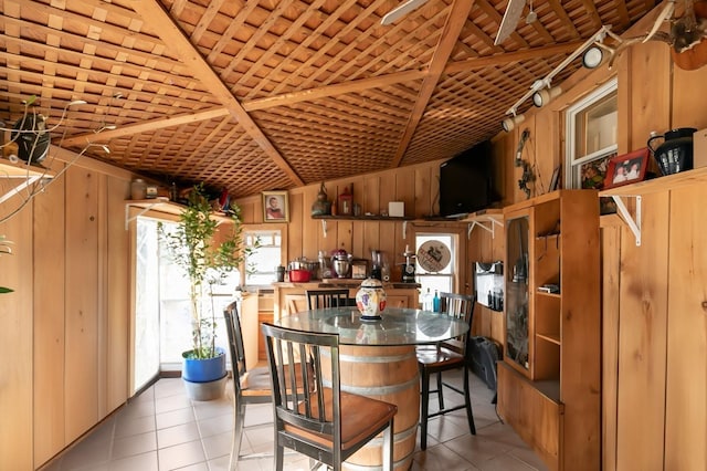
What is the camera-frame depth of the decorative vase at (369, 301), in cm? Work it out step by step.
Edge pixels: (371, 277), (371, 319)
Actual size across the view ≈ 29.1 cm
Apparent size = 319 - 277 = 42 px
Focal length ≈ 360 px
Distance = focal length * actual size / apparent size = 360 * 29.1 / 42 = 249.4 cm
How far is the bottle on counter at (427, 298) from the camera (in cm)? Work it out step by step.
Edge pixels: (428, 287), (426, 310)
Actual size across the view ≈ 29.6 cm
Apparent size = sqrt((428 - 426)^2 + (310 - 287)^2) = 23 px
Distance = focal length * actual size / apparent size = 360 * 29.6 / 23 = 463.3 cm
